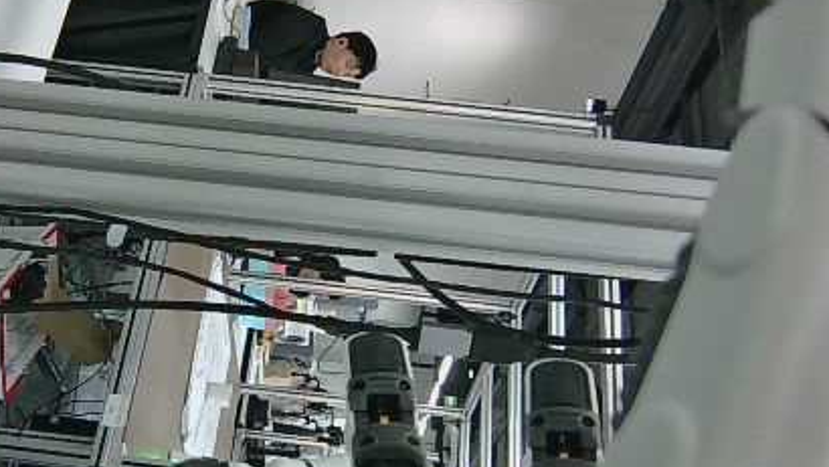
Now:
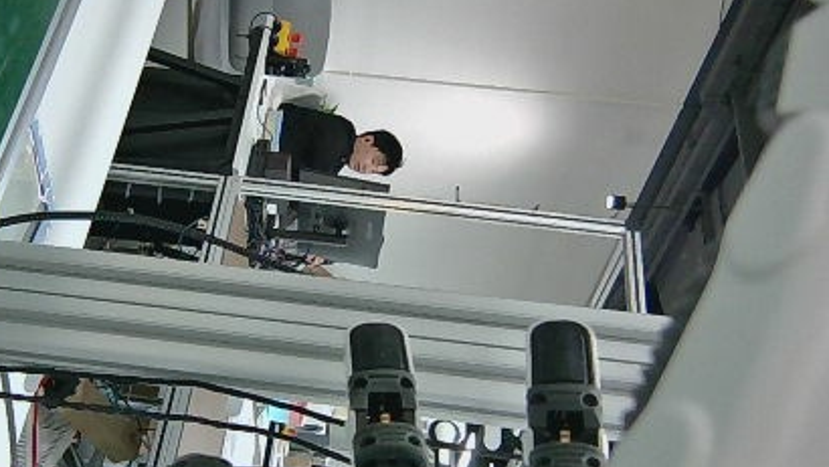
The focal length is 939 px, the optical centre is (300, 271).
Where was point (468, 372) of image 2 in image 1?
[364, 195]
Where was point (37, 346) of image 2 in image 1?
out of view
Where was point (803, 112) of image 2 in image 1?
on the gripper
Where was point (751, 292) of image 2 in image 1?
on the gripper
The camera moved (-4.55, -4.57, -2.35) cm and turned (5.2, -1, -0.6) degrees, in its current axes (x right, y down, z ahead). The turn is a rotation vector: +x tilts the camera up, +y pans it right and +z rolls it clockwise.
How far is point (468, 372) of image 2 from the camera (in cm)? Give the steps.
In image 1: (364, 195)
Lens distortion: small
Without the rotation = (364, 195) rotated by (-5.2, 1, 0.6) degrees = (381, 281)
Disparity in y = 281 - 372 = -91 px
Pixels from centre = 281 - 271 = 10 px
Depth = (focal length × move down - pixels from centre × move ahead) / disparity = (939 × (-4.57) - 10 × (-2.35)) / (-91) = (-4291.23 - (-23.5)) / (-91) = -4267.73 / (-91) = 46.9 cm
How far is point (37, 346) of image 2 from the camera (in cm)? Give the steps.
In image 1: out of view, so can't triangulate
Depth by eye ≈ 47.3 cm
